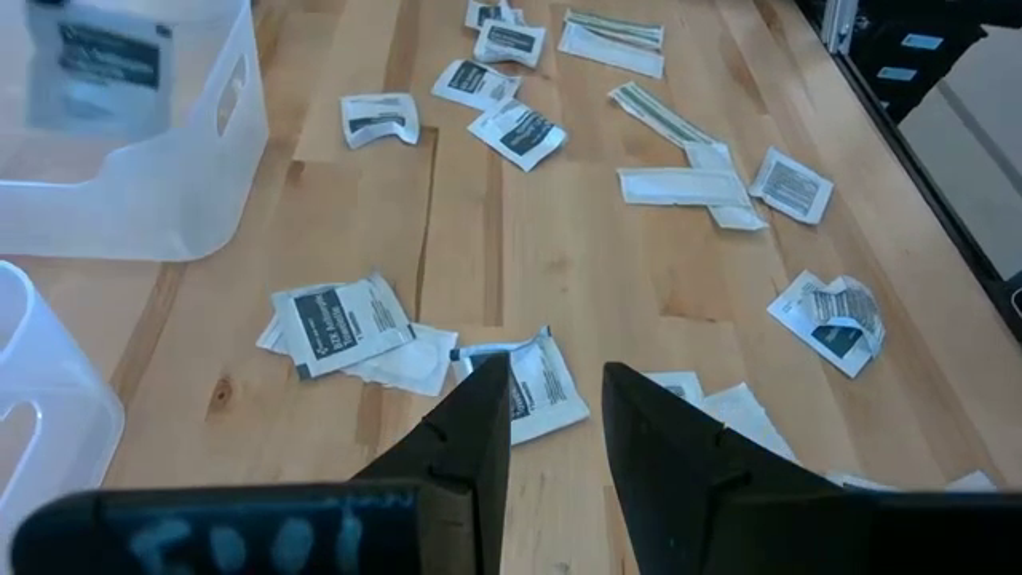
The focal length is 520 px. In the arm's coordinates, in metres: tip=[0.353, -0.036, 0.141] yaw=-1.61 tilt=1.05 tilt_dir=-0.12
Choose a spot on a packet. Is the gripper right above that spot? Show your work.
Packet: pixel (377, 114)
Spot straight below the gripper: (494, 548)
Offset right in the picture ≈ -0.089 m
Offset up in the picture ≈ 0.264 m
Picture right, in the arm's axes = (cos(yaw), sin(yaw)) = (cos(-1.61), sin(-1.61)) = (-0.039, -0.999)
Picture up, in the arm's axes = (-sin(yaw), cos(yaw)) = (0.999, -0.039)
Move = offset right × picture right + offset up × picture up = -0.089 × (-0.039, -0.999) + 0.264 × (0.999, -0.039) = (0.267, 0.079) m
Goal = tip + move = (0.353, -0.036) + (0.267, 0.079) = (0.620, 0.043) m
Distance to move = √(0.267² + 0.079²) = 0.278 m
Lined up (within 0.02 m)? 0.278 ≥ 0.02, so no
